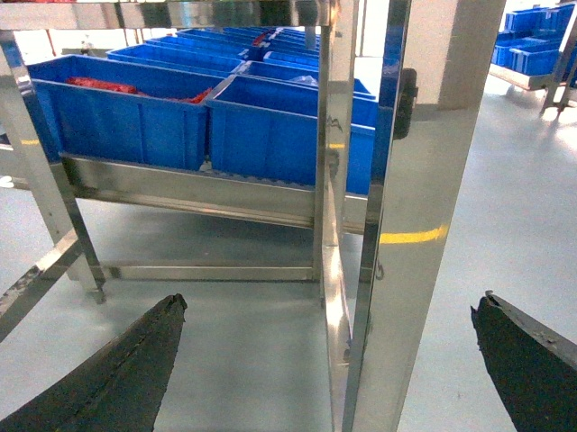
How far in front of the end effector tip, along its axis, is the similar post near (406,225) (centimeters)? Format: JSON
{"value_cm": 10}
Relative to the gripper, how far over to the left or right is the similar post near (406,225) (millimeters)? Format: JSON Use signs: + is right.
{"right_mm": 51}
